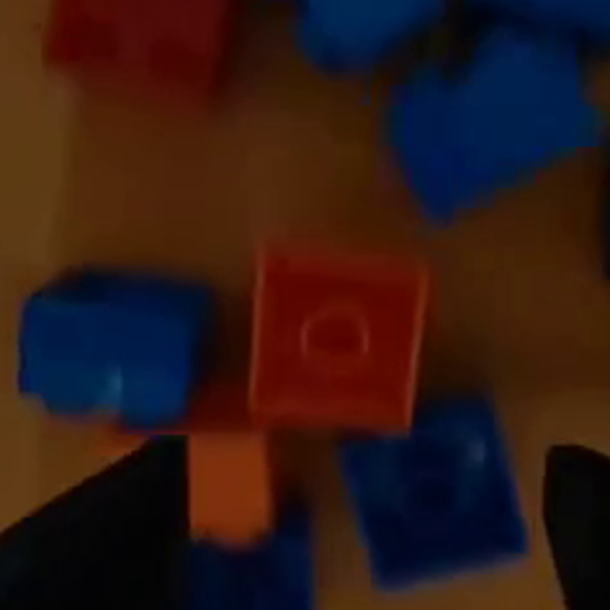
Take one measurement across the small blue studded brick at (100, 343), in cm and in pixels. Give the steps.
Physical size: about 3.3 cm
Endpoints: (21, 331), (199, 360)
Size in the image = sqrt((199 - 21)^2 + (360 - 331)^2) = 180 px
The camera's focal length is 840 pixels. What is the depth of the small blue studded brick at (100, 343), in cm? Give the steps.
Depth = focal length * physical size / size in the image = 840 * 3.3 / 180 = 15.4 cm
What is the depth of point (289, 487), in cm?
18.6
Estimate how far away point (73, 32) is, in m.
0.151
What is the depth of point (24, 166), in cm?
18.0
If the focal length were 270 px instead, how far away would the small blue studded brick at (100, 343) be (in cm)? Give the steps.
Depth = focal length * physical size / size in the image = 270 * 3.3 / 180 = 5.0 cm
